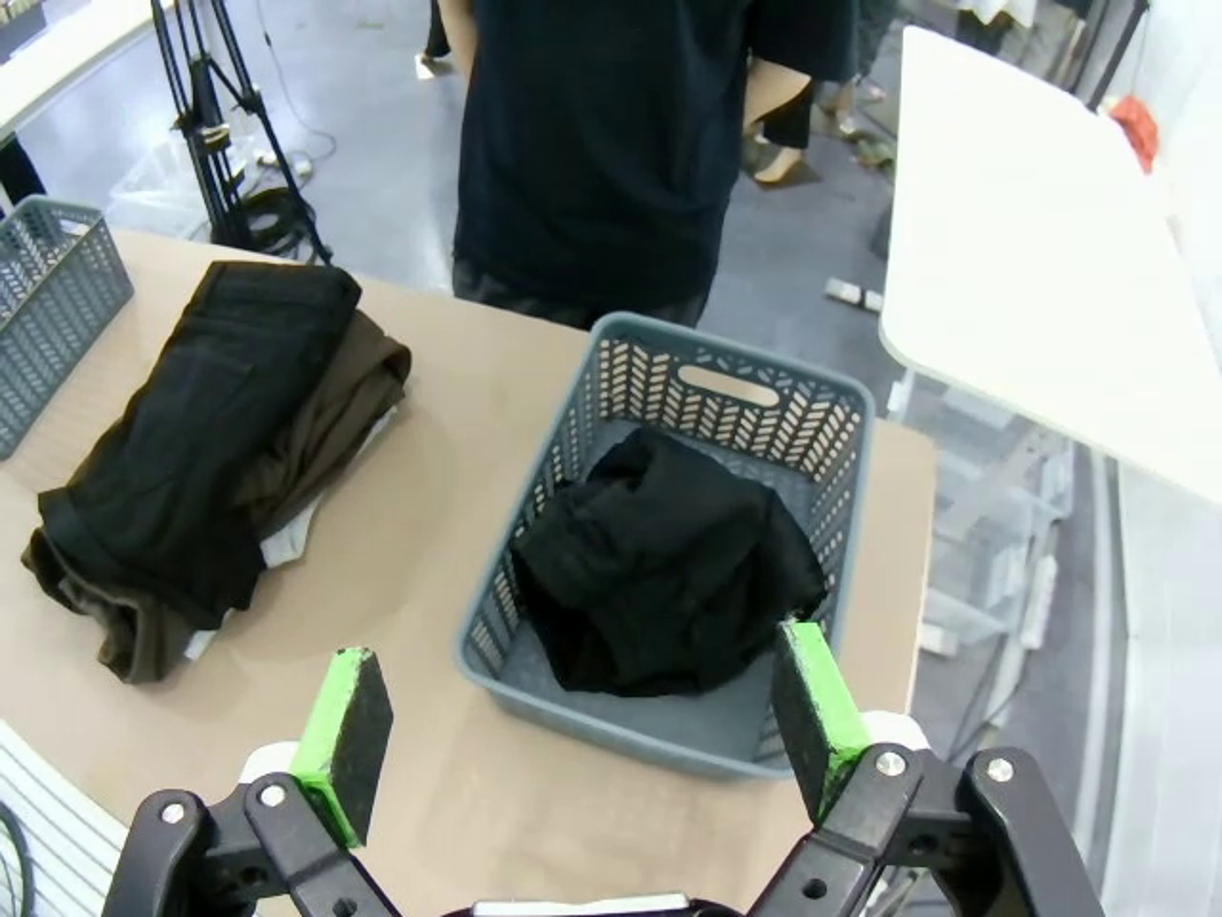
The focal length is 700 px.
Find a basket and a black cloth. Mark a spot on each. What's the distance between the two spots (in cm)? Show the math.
Basket: pixel (65, 285), depth ≈ 58.4 cm
Black cloth: pixel (659, 568), depth ≈ 42.6 cm
Gap across the image ≈ 69.3 cm
Depth gap = 58.4 − 42.6 = 15.8 cm
Total distance = √(gap across the image² + depth gap²) = √(69.3² + 15.8²) = 71.1 cm
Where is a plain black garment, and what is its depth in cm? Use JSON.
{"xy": [146, 520], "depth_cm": 44.6}
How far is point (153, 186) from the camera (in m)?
2.057
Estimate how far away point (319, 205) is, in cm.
211.4
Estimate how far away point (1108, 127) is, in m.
1.174
